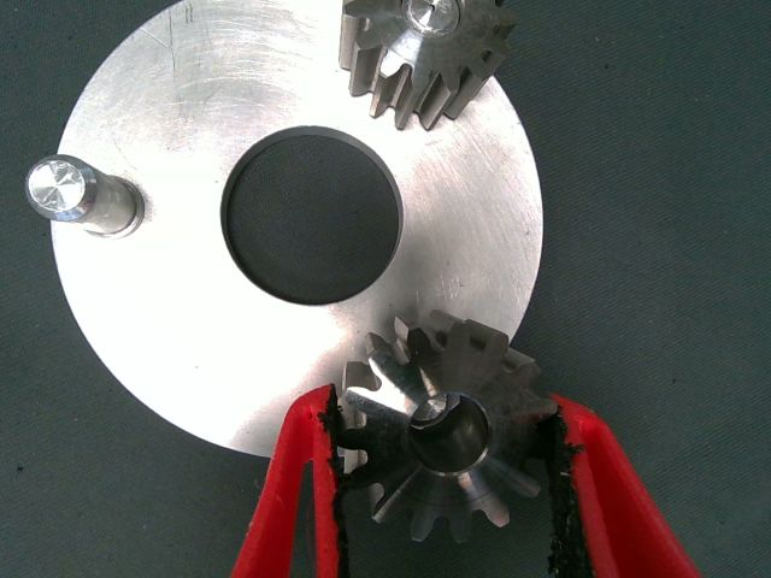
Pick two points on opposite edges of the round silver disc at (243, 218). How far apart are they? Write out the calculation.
Real size ≈ 13.3 cm
Edge pixels: (71, 305), (501, 90)
Size in pixels = √((501 - 71)² + (305 - 90)²) = 481 px
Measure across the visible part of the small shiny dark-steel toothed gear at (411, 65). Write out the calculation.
Real size ≈ 4.2 cm
Edge pixels: (341, 65), (498, 65)
Size in pixels = 498 - 341 = 157 px
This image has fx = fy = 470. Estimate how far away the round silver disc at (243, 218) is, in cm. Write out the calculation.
Distance = focal length × real size / size in pixels = 470 × 13.3 / 481 = 13.0 cm
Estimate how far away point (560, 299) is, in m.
0.15
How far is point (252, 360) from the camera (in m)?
0.13
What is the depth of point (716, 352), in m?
0.16
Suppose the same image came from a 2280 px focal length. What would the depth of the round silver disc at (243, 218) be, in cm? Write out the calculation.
Distance = focal length × real size / size in pixels = 2280 × 13.3 / 481 = 63.0 cm
